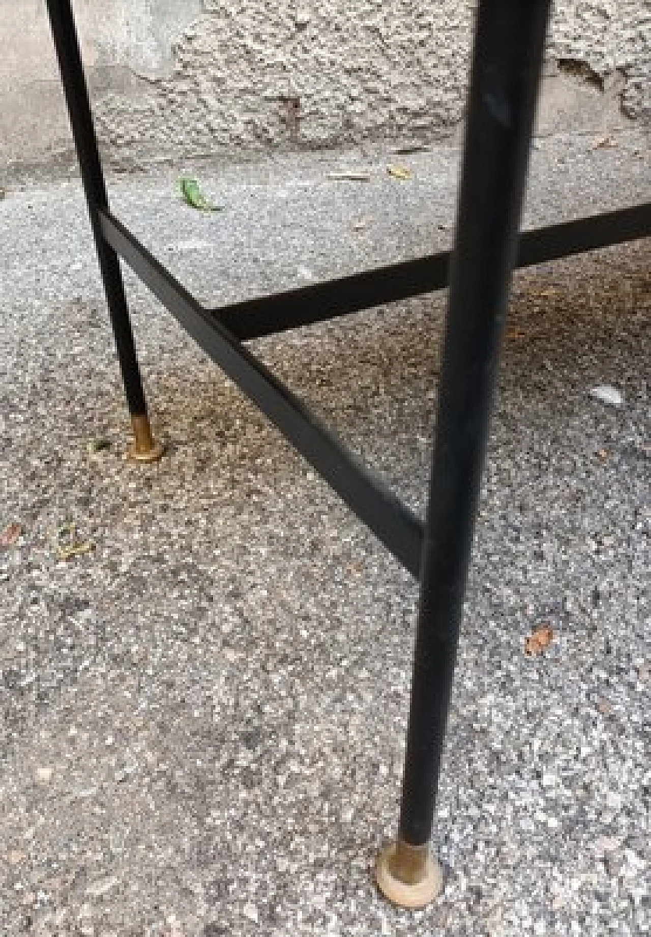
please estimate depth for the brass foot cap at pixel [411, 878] 81.2 centimeters.
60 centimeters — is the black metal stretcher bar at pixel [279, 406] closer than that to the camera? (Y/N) N
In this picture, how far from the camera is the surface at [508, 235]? Its depth is about 59.9 centimeters.
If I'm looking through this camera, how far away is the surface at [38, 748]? Approximately 90.6 centimeters.
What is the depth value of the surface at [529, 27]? It's about 56.1 centimeters away.
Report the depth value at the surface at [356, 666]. Roughly 95.9 centimeters from the viewpoint.
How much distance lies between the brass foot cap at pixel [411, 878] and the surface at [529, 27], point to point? approx 48.8 centimeters
